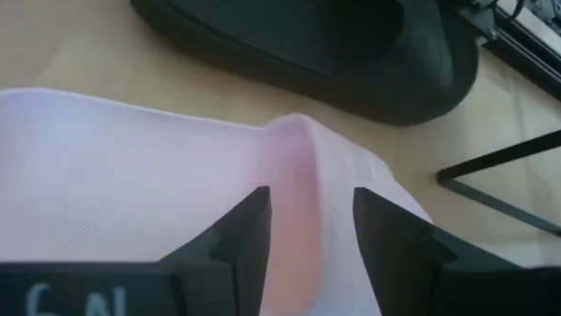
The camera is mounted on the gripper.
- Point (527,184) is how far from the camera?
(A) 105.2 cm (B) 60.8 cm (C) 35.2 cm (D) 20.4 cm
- C
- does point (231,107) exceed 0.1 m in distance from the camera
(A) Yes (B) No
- A
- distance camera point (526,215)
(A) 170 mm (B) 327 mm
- B
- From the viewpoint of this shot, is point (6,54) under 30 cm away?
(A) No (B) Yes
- B
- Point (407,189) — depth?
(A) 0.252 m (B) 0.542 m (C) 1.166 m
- A
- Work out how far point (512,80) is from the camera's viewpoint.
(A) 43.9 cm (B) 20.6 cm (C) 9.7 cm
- A
